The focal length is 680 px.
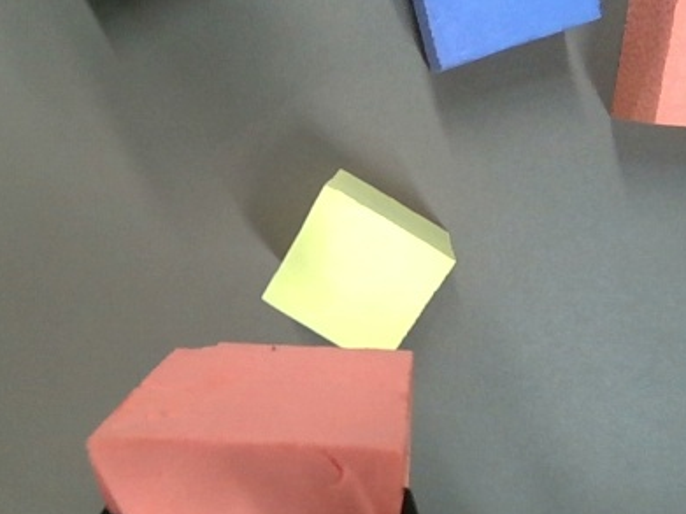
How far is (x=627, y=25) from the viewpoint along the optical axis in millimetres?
313

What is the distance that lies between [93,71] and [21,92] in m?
0.042

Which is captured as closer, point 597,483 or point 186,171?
point 186,171

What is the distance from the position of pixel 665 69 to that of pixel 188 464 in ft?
0.764

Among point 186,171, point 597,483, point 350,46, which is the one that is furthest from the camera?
point 597,483

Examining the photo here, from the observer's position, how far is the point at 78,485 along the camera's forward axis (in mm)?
401

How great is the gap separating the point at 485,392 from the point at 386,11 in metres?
0.199

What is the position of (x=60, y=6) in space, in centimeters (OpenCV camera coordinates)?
(-14.1, -12.5, 33.4)

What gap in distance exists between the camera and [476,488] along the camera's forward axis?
37.9 cm

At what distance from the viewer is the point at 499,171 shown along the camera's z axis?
1.104 ft

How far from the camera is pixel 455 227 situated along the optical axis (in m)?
0.345

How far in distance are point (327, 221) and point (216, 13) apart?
123 mm

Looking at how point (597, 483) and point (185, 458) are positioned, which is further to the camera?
point (597, 483)

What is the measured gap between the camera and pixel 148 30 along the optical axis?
0.334 meters

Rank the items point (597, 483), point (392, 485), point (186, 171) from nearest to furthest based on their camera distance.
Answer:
point (392, 485) → point (186, 171) → point (597, 483)

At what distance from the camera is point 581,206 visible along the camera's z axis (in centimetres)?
33.7

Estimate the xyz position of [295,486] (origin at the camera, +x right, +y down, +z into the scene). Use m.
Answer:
(-0.009, 0.042, 0.122)

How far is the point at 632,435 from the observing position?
0.364 meters

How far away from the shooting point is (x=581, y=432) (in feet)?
1.200

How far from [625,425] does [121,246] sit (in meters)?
0.285

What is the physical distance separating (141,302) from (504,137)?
0.685ft

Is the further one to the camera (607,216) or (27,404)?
(27,404)

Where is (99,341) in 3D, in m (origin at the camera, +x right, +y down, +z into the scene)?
(-0.138, 0.048, 0.377)
